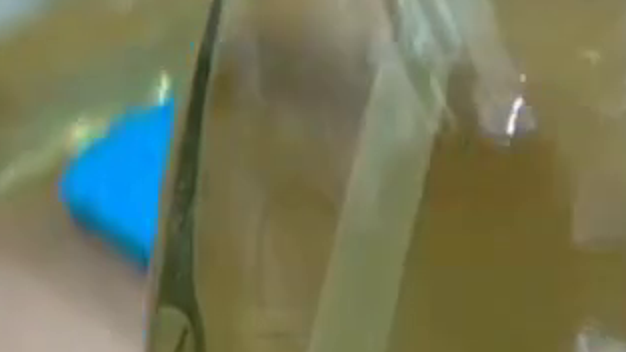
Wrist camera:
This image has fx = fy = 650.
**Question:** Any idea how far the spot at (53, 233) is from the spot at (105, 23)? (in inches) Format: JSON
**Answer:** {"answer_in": 2.8}

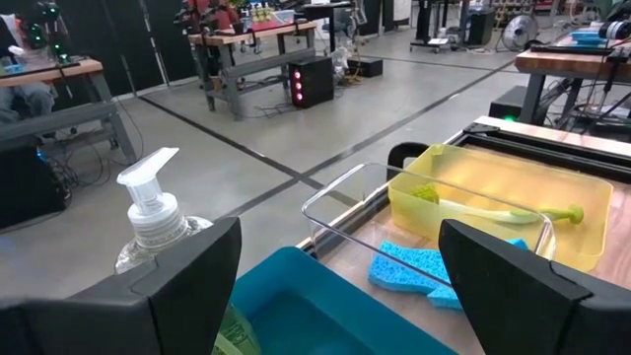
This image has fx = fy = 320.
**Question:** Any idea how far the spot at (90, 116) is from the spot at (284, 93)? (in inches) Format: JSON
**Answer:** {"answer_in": 91.4}

